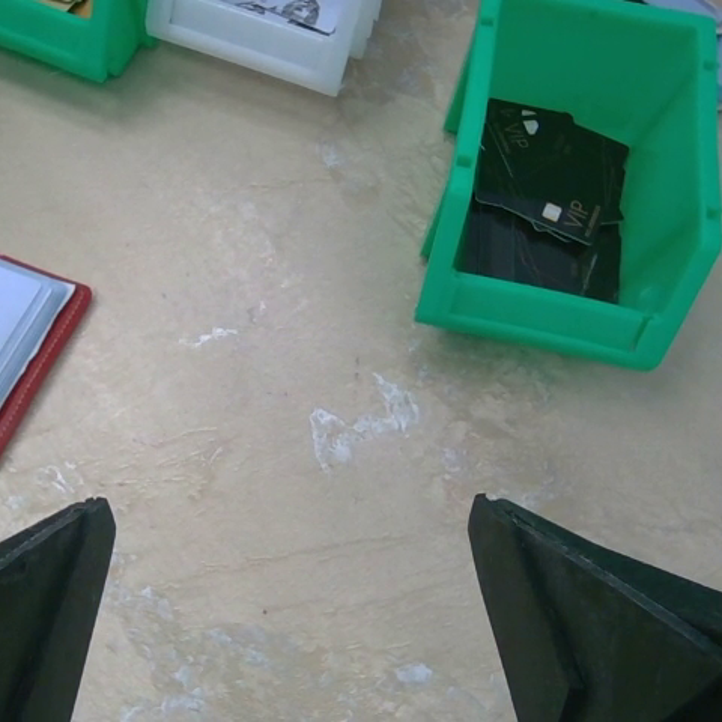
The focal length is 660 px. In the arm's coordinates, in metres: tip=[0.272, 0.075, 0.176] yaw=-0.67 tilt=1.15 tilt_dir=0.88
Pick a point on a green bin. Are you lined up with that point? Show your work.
Green bin: pixel (609, 60)
Going straight down, the gripper lands at: (282, 544)
Gap right in the image: about 0.177 m
Gap up in the image: about 0.251 m
Image right, in the arm's axes = (cos(yaw), sin(yaw)) = (cos(-0.67), sin(-0.67)) = (0.784, -0.621)
Image up, in the arm's axes = (-sin(yaw), cos(yaw)) = (0.621, 0.784)
Move = gap right * image right + gap up * image up = 0.177 * (0.784, -0.621) + 0.251 * (0.621, 0.784) = (0.295, 0.087) m
Target = tip + move = (0.272, 0.075) + (0.295, 0.087) = (0.567, 0.162) m
Length of the move = sqrt(0.295^2 + 0.087^2) = 0.308 m
Lined up (within 0.02 m)? 0.308 >= 0.02, so no
